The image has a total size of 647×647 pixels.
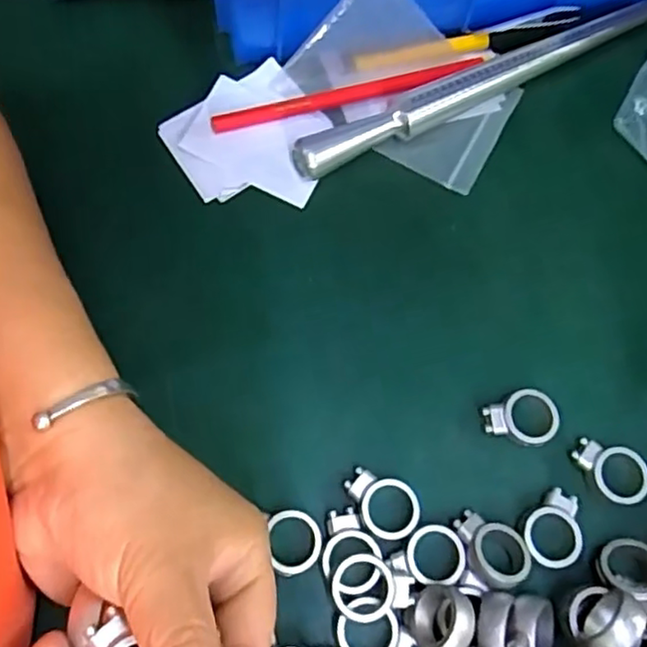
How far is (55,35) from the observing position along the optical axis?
36.6 cm

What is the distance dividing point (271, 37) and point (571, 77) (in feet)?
0.566

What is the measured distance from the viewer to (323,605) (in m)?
0.273

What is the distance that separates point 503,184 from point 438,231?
49 mm

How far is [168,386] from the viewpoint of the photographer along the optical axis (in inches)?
11.80

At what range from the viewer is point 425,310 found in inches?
12.58

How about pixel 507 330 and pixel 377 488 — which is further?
pixel 507 330

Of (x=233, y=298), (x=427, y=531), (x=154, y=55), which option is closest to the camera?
(x=427, y=531)

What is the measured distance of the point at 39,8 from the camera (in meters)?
0.366

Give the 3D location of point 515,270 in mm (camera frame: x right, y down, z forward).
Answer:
(99, -28, 335)

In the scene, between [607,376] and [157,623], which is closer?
[157,623]

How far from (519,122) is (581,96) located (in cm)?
4.1

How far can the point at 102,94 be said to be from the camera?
1.177 ft

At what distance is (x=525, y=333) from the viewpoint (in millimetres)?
324

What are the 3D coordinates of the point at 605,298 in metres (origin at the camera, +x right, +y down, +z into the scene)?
(0.145, -0.013, 0.336)

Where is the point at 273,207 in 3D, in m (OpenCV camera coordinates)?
(-0.027, -0.061, 0.338)

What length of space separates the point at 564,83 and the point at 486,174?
78 mm

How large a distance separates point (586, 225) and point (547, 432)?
121mm

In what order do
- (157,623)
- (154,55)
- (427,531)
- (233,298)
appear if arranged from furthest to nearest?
1. (154,55)
2. (233,298)
3. (427,531)
4. (157,623)

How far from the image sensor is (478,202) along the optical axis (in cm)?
34.5

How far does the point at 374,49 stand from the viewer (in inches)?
14.03

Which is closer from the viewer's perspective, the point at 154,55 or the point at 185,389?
the point at 185,389

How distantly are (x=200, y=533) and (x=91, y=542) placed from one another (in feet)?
0.106
